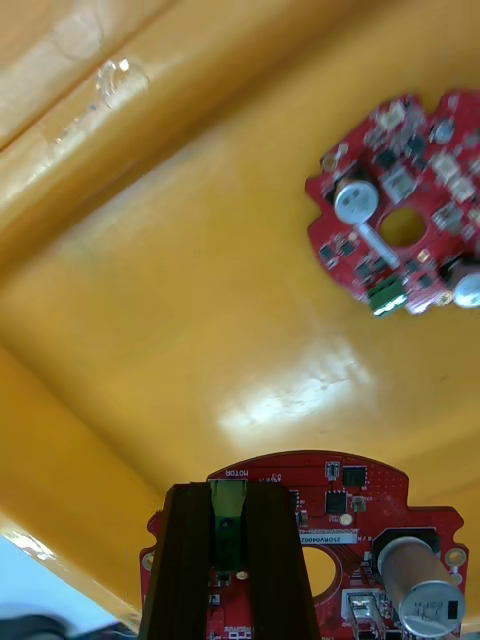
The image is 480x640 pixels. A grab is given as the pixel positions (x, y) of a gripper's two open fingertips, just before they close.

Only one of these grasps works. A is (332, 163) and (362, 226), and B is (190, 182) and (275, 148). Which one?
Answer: A

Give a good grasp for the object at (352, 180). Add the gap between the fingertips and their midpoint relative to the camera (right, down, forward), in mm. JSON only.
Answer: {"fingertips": [[307, 208], [402, 174]], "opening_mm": 38, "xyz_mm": [49, -48, 158]}

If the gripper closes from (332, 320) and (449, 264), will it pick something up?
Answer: No

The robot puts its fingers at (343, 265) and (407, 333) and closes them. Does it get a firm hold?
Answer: Yes

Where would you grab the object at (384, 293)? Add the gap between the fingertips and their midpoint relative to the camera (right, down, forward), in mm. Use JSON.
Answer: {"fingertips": [[369, 268], [403, 316]], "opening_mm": 31, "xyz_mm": [72, -8, 180]}

